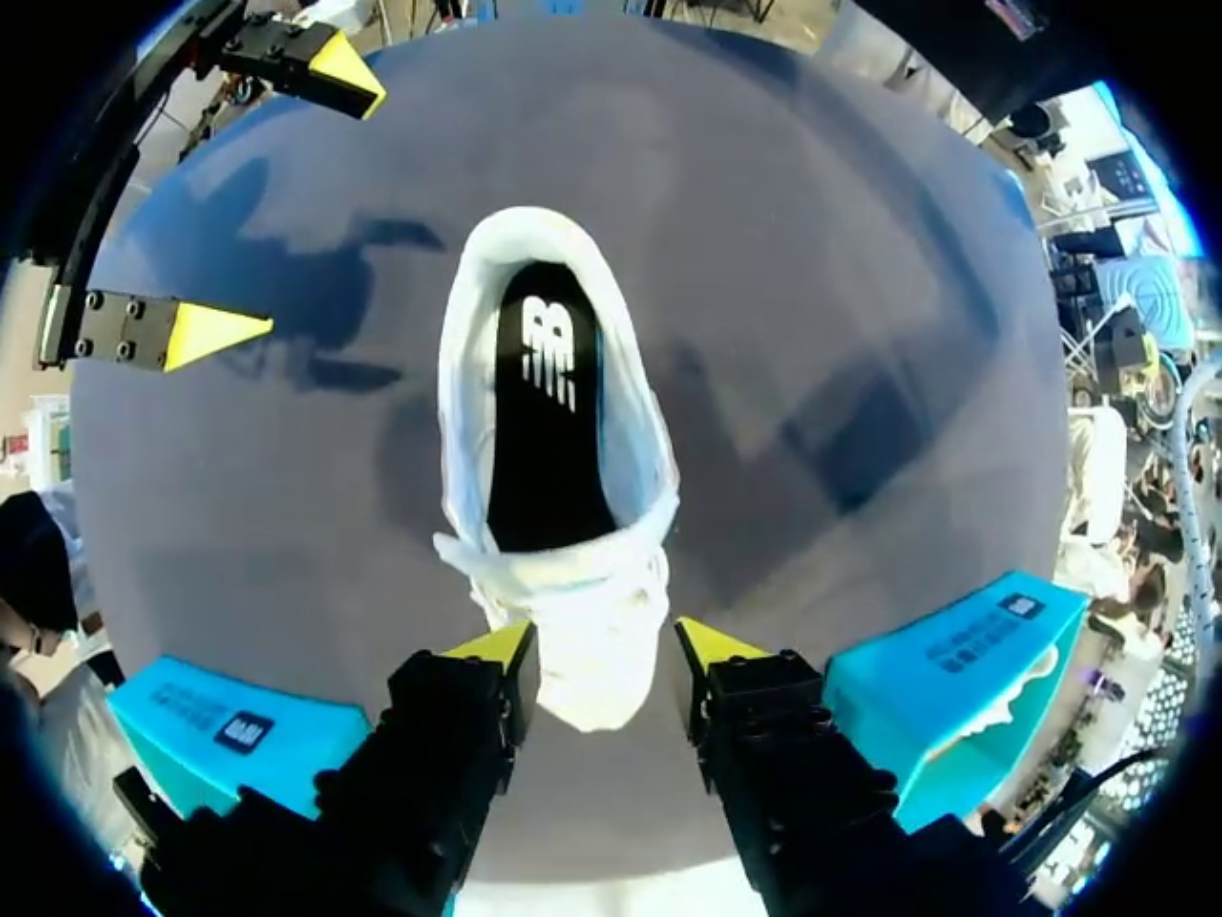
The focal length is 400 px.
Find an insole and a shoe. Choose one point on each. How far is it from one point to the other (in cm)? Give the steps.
Insole: pixel (545, 505), depth ≈ 21.8 cm
Shoe: pixel (558, 459), depth ≈ 21.4 cm
Gap across the image ≈ 2.6 cm
Depth gap = 21.8 - 21.4 = 0.4 cm
Straight-line distance = √(gap across the image² + depth gap²) = √(2.6² + 0.4²) = 2.6 cm
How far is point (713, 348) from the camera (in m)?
0.253
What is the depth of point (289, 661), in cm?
24.4
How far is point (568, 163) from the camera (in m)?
0.229
